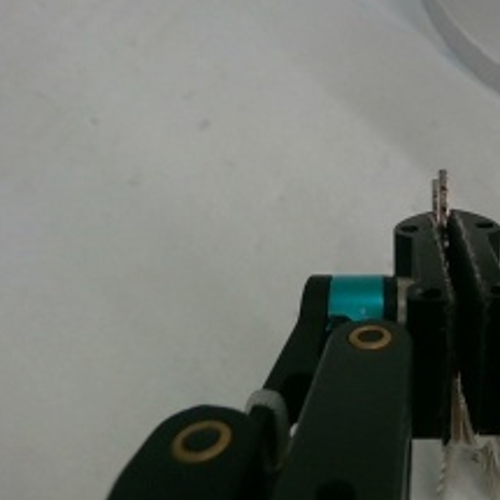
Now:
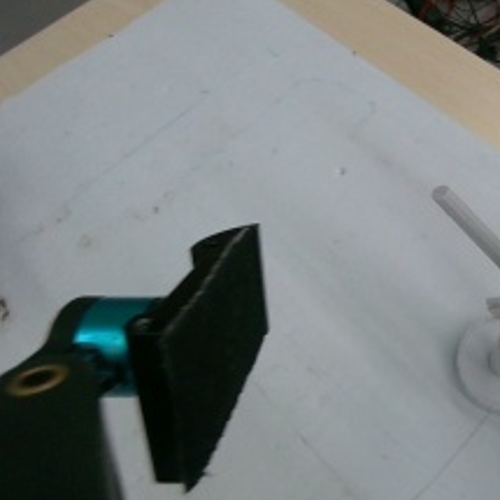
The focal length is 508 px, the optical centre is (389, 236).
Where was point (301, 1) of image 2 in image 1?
out of view
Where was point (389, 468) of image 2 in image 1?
out of view
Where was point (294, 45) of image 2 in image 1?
out of view
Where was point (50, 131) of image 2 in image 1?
out of view
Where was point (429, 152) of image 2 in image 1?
out of view
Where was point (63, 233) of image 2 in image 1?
out of view
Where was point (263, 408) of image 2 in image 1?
out of view
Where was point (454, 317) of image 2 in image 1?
out of view
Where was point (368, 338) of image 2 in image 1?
out of view
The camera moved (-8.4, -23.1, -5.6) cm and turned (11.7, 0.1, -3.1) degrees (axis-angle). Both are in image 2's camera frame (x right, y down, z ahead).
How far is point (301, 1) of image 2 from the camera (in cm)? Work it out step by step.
In image 1: out of view, so can't triangulate
Depth ≈ 48.9 cm
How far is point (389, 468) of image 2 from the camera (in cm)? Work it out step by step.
In image 1: out of view, so can't triangulate
Depth ≈ 29.6 cm
